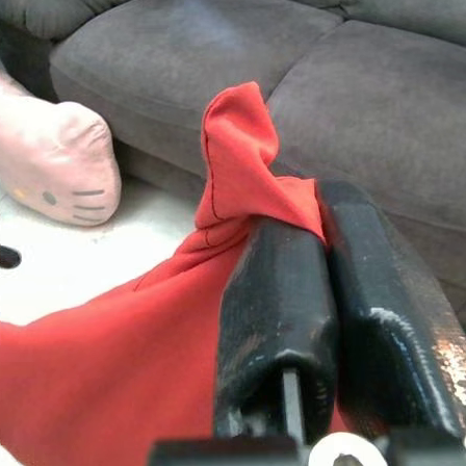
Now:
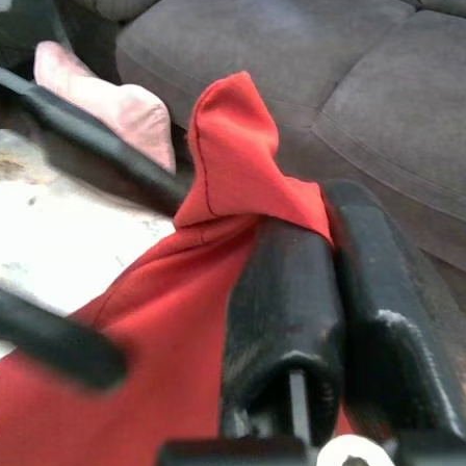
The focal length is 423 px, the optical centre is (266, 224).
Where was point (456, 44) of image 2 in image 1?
[379, 50]
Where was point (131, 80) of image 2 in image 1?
[68, 98]
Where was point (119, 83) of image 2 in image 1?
[56, 101]
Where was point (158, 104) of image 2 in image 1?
[98, 120]
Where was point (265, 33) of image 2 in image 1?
[199, 47]
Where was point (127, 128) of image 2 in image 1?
[67, 146]
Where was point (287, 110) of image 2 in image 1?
hidden
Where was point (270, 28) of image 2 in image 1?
[204, 41]
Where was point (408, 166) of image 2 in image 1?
[341, 166]
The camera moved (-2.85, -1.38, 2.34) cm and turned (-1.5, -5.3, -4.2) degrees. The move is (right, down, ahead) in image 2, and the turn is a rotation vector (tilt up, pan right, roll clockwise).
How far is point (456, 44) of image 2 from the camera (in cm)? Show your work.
In image 1: (379, 50)
Lens distortion: small
With the camera's turn undone = (379, 50) rotated by (1.5, 5.3, 4.2) degrees = (437, 42)
Shift in x = 437 - 456 = -19 px
Pixels from centre = 437 - 266 = 171 px
Depth = (focal length · move right - pixels from centre · move ahead) / shift = (423 · (-2.85) - 171 · 2.34) / (-19) = (-1205.55 - 400.14) / (-19) = -1605.69 / (-19) = 84.5 cm
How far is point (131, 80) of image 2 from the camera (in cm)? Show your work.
In image 1: (68, 98)
Lens distortion: small
With the camera's turn undone = (68, 98) rotated by (1.5, 5.3, 4.2) degrees = (122, 78)
Shift in x = 122 - 131 = -9 px, too small to triangulate
Depth ≈ 96.6 cm
